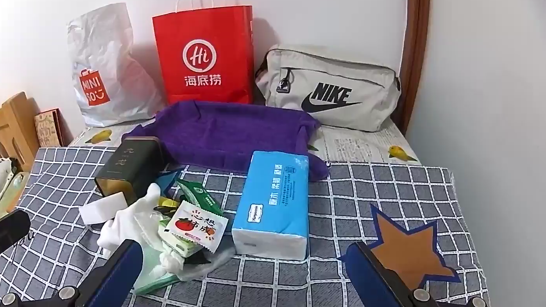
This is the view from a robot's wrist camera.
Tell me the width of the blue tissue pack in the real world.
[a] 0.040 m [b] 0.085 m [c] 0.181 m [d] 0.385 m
b
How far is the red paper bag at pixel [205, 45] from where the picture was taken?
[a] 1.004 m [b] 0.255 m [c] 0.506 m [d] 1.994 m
c
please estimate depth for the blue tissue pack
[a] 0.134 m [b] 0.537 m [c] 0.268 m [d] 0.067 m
c
